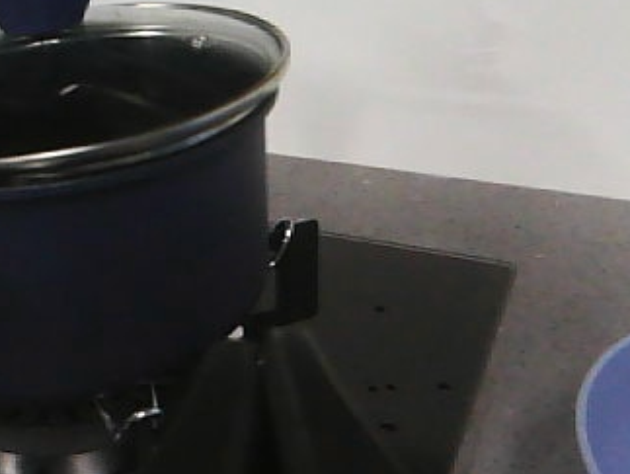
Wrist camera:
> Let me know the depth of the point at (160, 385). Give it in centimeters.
about 35 cm
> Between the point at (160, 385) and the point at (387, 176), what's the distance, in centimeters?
about 29 cm
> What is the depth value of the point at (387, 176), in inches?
about 24 in
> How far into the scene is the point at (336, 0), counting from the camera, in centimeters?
about 58 cm
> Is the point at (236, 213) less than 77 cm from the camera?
yes
